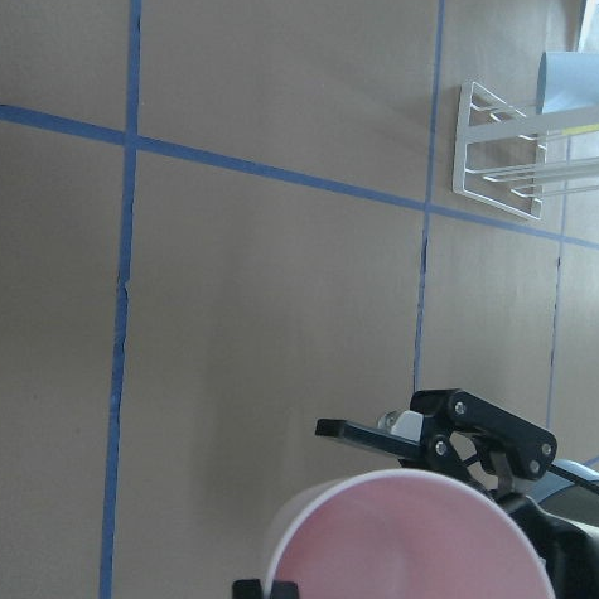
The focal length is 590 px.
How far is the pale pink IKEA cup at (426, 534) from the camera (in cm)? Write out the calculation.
Physical span ≈ 9.7 cm
Edges: (269, 534), (522, 534)
Span in pixels = 522 − 269 = 253 px
Distance = focal length × physical span ÷ span in pixels = 590 × 9.7 ÷ 253 = 22.6 cm
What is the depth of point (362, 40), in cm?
57.4
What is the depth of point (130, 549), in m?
0.435
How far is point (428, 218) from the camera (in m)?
0.673
